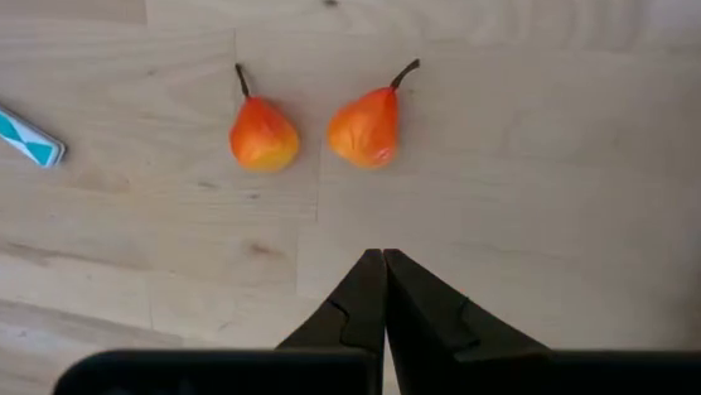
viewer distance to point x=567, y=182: 0.185 m.
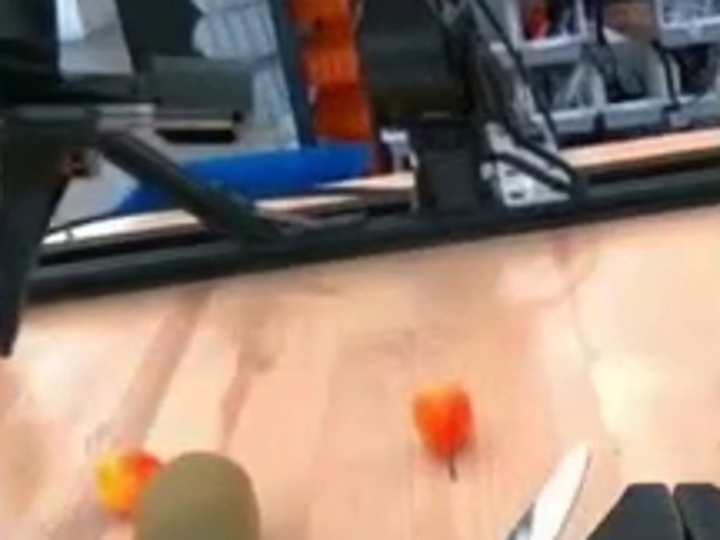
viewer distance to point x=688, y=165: 0.794 m.
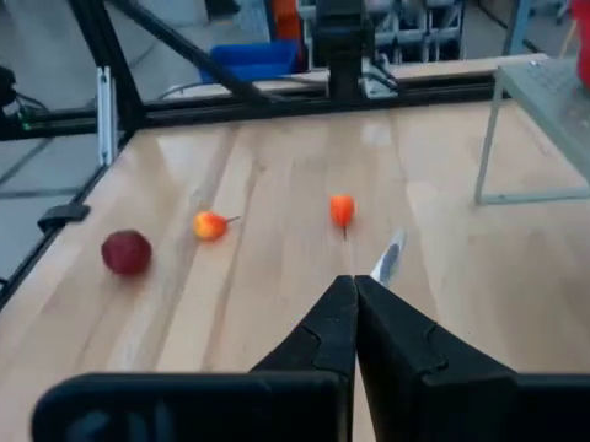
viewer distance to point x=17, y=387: 0.335 m.
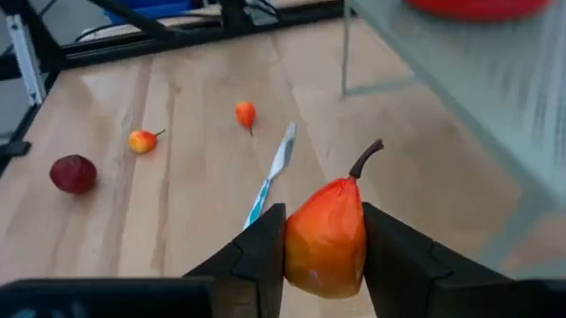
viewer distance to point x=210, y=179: 0.384 m.
